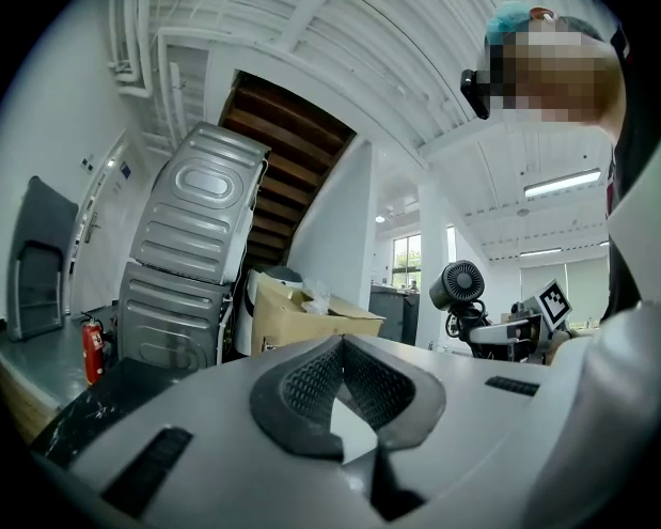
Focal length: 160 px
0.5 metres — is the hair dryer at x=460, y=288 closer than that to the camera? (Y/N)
Y
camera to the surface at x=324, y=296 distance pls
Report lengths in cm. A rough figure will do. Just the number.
82
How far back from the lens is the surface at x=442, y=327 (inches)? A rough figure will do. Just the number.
51
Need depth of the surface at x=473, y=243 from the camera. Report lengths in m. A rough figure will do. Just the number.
2.84
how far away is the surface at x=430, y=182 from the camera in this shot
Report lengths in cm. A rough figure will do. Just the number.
158
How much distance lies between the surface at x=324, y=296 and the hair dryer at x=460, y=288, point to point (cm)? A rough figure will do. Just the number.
66
